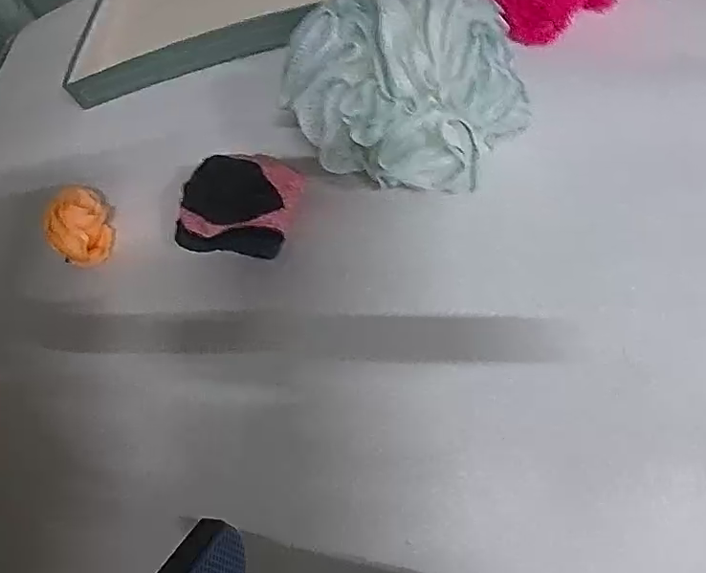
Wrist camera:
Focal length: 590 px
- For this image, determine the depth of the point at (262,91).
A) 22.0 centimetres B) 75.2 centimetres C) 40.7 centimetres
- C
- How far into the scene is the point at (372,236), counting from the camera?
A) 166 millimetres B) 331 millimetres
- B
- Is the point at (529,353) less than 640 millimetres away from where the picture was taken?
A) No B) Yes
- B
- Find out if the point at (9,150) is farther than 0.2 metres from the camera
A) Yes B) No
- A
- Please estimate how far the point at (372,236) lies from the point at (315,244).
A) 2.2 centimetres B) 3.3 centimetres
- B
